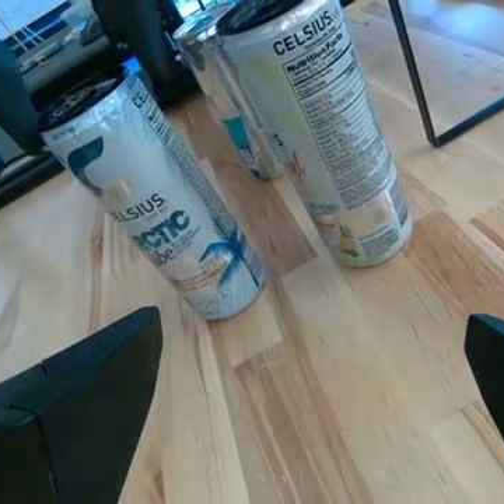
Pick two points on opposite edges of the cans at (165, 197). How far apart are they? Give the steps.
True size ≈ 5.4 cm
Endpoints: (124, 229), (201, 170)
Size in the image = √((201 - 124)² + (229 - 170)²) = 97 px
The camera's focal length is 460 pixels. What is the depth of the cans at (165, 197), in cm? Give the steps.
Distance = focal length × true size / size in the image = 460 × 5.4 / 97 = 25.6 cm
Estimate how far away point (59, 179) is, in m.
0.657
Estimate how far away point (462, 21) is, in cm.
45.8
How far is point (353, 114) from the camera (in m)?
0.218
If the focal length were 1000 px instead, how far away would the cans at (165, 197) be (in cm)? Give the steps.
Distance = focal length × true size / size in the image = 1000 × 5.4 / 97 = 55.7 cm
